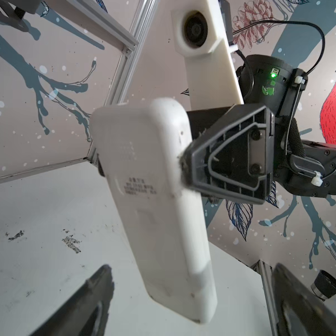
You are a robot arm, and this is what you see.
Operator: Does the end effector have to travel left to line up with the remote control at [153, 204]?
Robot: Yes
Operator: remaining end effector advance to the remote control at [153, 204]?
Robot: 13 millimeters along the approach axis.
